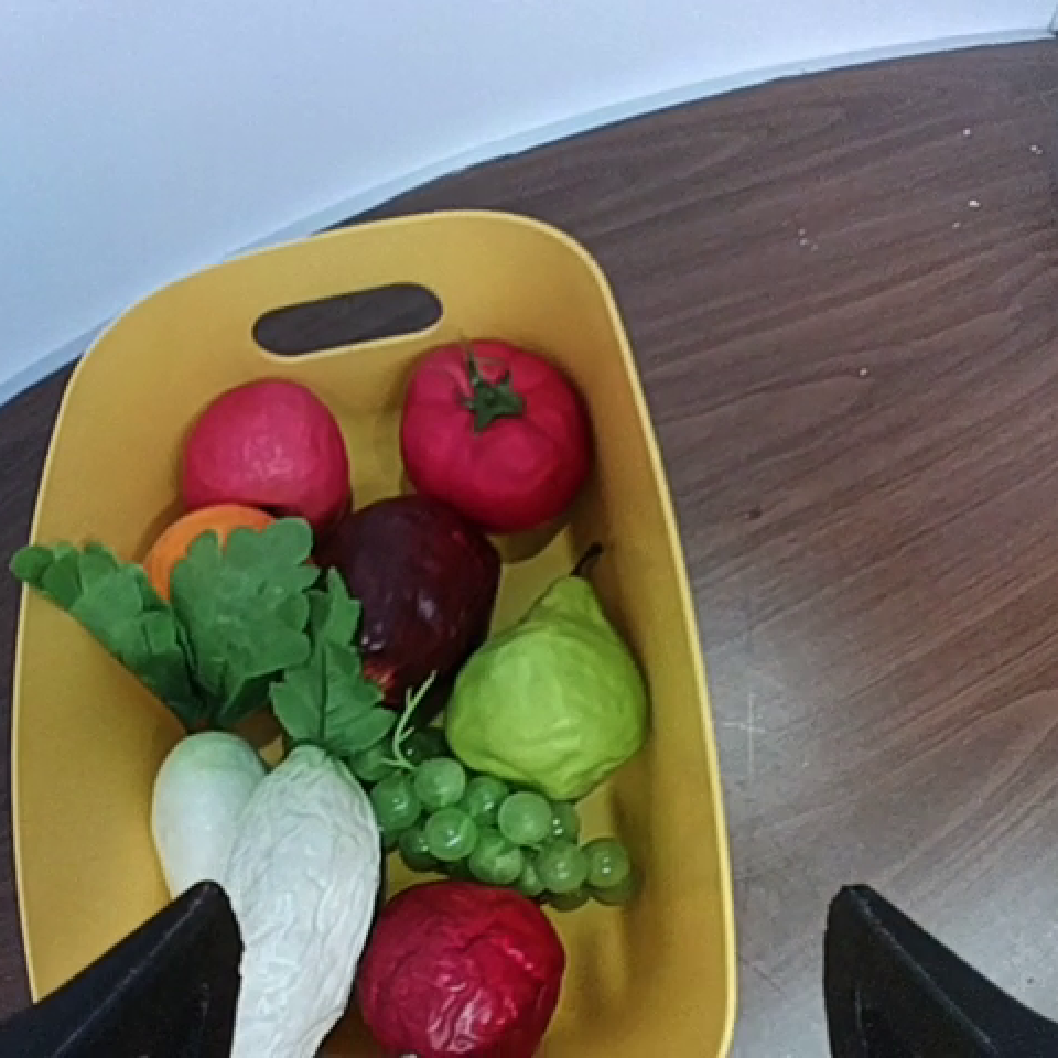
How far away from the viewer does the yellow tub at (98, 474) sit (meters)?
0.255 m or so.
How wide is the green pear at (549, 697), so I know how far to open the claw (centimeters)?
6.7 cm or so.
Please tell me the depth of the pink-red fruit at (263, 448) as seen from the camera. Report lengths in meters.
I'd estimate 0.280 m.
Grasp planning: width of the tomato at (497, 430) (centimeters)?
About 7.2 cm across.
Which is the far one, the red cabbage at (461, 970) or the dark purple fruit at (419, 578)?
The dark purple fruit, it's more distant.
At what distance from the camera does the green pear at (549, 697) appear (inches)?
About 9.2 in from the camera.
